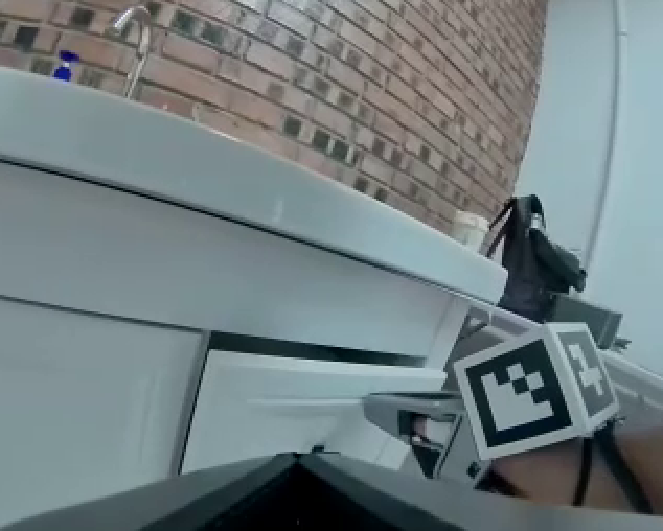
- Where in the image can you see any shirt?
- I can't spot any shirt.
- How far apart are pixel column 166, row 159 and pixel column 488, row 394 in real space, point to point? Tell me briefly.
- About 23.4 cm apart.
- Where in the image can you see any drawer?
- column 287, row 402
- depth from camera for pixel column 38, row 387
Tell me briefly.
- Somewhere near 17.0 cm.
